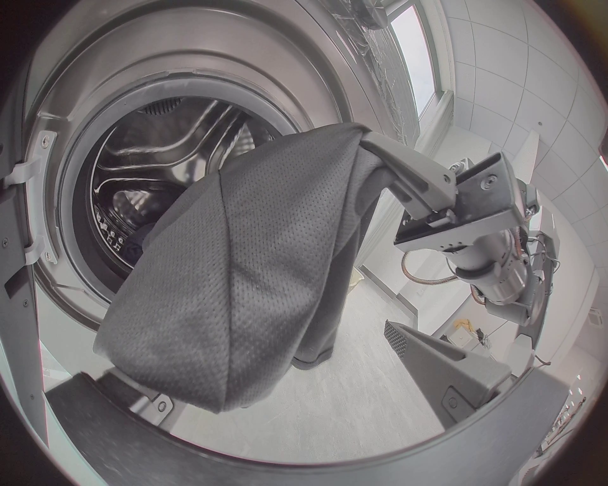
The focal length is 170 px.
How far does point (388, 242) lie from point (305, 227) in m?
2.160

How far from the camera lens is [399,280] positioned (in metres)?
1.865

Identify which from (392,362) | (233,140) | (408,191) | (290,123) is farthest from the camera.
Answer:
(392,362)

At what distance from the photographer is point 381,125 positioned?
21.0cm

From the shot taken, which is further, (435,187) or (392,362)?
(392,362)

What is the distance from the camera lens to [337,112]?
0.165m

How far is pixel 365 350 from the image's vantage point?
916mm

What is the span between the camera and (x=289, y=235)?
68 millimetres

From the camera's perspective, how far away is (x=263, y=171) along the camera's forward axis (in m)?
0.079

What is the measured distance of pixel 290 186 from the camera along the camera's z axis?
7.5cm

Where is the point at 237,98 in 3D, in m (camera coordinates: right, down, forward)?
(-0.055, -0.120, 0.106)

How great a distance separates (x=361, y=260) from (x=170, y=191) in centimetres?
206.4

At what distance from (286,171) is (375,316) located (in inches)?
65.23

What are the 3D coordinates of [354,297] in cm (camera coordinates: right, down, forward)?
(50.0, 54.9, 153.9)

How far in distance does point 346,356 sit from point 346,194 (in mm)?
990

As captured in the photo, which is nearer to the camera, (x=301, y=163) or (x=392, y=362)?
(x=301, y=163)

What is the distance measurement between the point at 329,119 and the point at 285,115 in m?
0.058

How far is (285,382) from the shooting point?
49.2cm

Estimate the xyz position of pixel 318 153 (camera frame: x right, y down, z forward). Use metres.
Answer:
(0.008, -0.046, 0.080)

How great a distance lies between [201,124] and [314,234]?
41.0cm

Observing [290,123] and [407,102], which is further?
[407,102]

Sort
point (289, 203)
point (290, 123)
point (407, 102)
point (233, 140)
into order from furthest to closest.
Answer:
point (233, 140) > point (407, 102) > point (290, 123) > point (289, 203)

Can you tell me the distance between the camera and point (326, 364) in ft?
2.195
